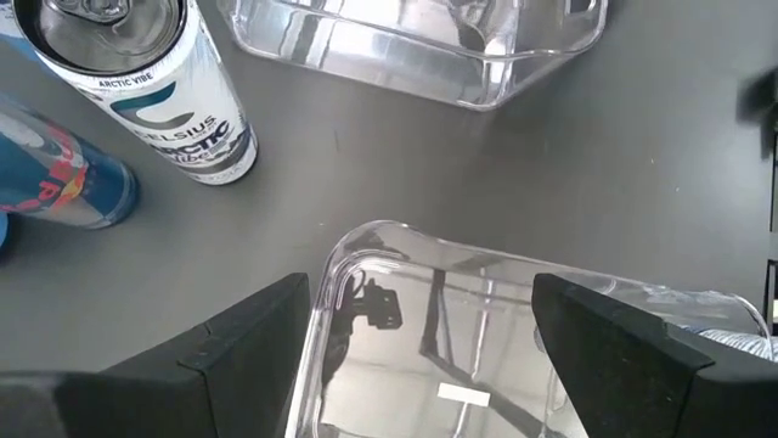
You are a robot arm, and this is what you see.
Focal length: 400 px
To bring the blue can at pixel (61, 183) to the middle of the view, should the image content be dragged right or left? -> right
Is the statement 'the white can at pixel (159, 84) is to the right of the gripper, as the camera sees it' true or false? -> false
With the camera turning rightward, would whatever is at the centre of the current view leave the shot later or earlier than the white can at pixel (159, 84)? -> later
